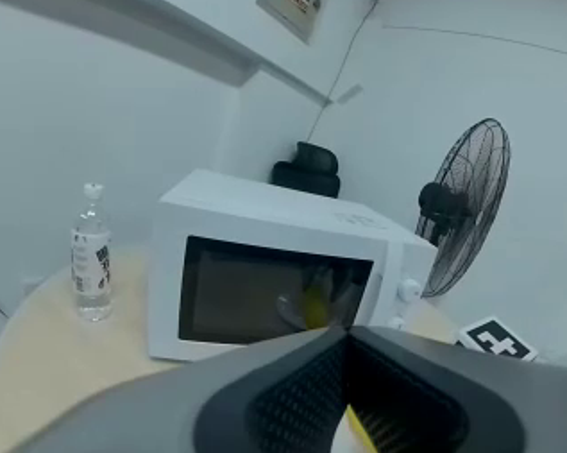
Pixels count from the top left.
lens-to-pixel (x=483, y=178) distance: 909 mm.
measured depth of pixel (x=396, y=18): 1405 mm.
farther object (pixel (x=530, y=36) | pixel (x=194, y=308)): Pixel (x=530, y=36).
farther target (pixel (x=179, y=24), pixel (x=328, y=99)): Pixel (x=328, y=99).
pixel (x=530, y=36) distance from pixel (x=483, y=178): 1067 mm.
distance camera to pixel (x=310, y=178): 1597 mm.
